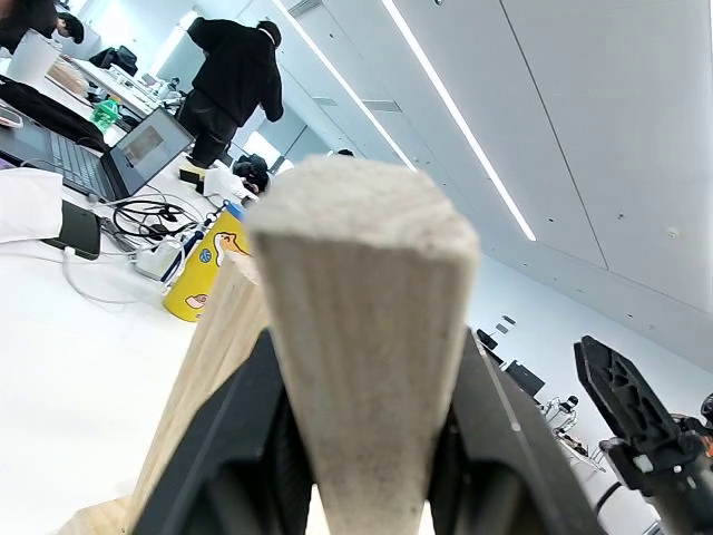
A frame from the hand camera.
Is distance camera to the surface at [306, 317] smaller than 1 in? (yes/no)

no

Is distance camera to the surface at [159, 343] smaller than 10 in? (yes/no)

no

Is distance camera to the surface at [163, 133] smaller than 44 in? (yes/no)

yes

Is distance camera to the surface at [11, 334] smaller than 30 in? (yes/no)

yes

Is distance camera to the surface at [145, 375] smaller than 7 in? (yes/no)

no

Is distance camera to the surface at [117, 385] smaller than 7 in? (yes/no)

no

